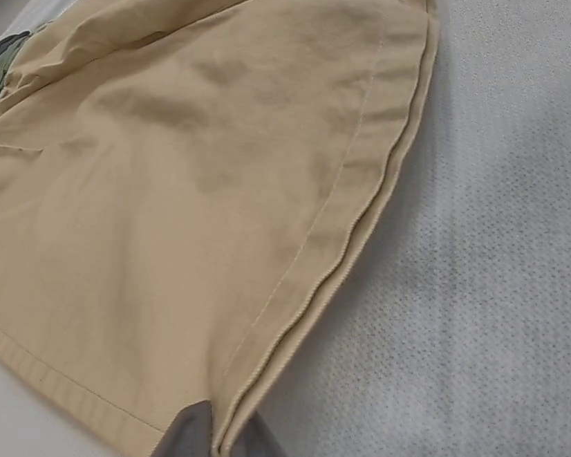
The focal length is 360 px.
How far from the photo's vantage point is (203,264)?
0.448 feet

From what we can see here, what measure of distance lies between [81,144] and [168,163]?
3.42 inches

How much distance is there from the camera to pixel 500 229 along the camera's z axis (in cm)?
11.0

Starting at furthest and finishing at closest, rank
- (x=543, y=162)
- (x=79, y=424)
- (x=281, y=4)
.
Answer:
(x=281, y=4)
(x=79, y=424)
(x=543, y=162)

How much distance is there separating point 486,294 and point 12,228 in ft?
0.86

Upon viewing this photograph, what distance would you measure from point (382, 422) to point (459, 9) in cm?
17.7

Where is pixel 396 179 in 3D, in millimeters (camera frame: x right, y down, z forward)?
(38, -16, 122)

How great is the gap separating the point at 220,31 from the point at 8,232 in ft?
0.64

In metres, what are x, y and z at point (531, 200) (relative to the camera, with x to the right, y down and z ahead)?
(0.081, -0.008, 0.109)

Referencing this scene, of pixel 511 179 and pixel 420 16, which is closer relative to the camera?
pixel 511 179

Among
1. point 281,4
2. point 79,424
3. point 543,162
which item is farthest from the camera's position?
point 281,4

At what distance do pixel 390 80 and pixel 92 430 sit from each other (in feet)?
0.61

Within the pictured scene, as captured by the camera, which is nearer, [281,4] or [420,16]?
[420,16]

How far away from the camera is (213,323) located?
0.397ft

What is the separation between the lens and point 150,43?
0.23 metres

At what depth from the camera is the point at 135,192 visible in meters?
0.17

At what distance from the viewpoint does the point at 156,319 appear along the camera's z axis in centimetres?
13.2

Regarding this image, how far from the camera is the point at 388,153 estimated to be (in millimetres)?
123

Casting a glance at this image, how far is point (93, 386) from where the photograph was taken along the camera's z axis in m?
0.13

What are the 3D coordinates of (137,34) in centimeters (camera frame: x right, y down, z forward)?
(-10.4, -14.2, 22.5)

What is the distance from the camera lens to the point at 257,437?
7.5 cm

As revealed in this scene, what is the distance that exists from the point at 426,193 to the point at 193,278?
0.299 feet
